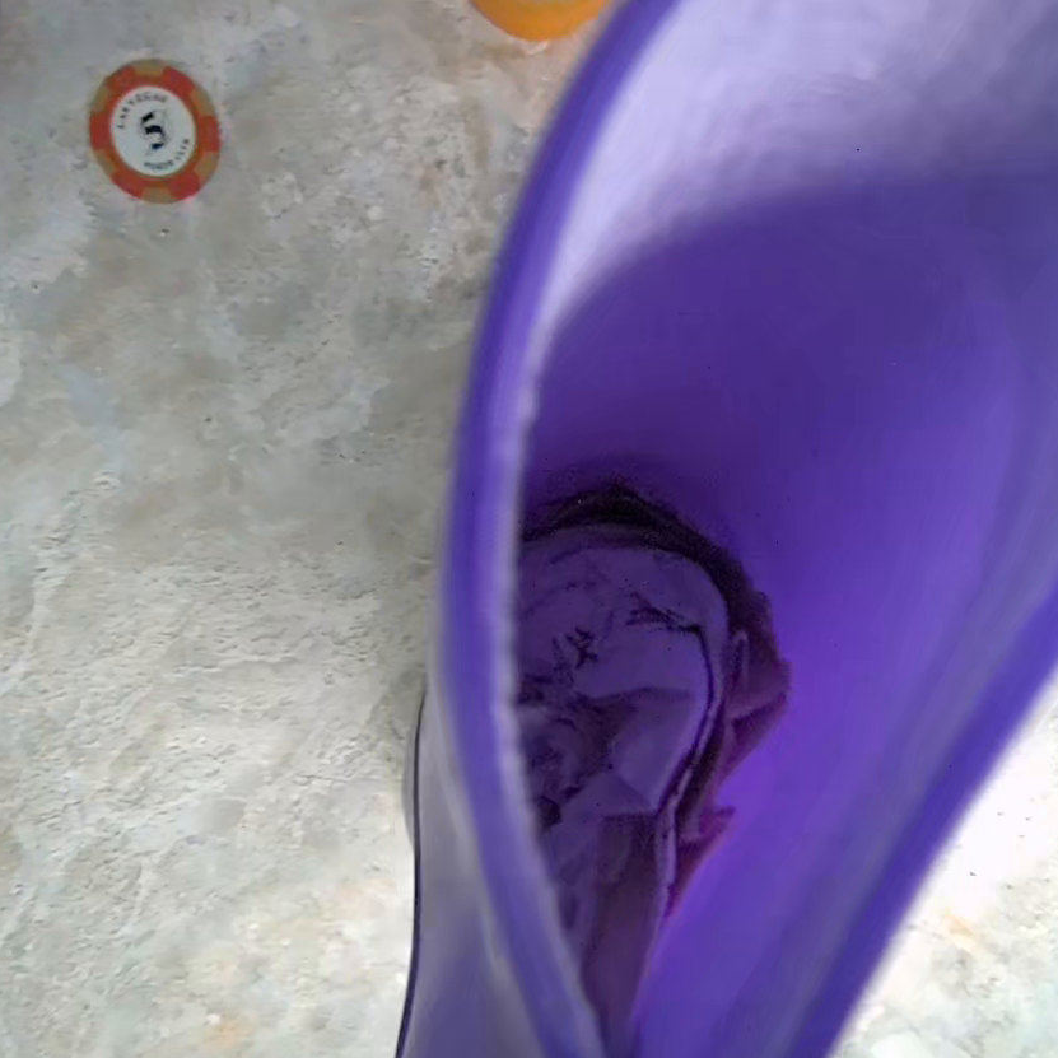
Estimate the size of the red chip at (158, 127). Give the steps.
Actual size ≈ 4.1 cm
Opposite edges: (110, 177), (199, 87)
Size in the image = √((199 − 110)² + (177 − 87)²) = 127 px
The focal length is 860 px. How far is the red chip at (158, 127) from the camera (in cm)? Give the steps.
Depth = focal length × actual size / size in the image = 860 × 4.1 / 127 = 27.8 cm
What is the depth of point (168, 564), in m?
0.303
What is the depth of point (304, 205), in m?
0.292
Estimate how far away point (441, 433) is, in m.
0.305
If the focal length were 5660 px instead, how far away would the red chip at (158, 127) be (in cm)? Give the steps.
Depth = focal length × actual size / size in the image = 5660 × 4.1 / 127 = 182.7 cm
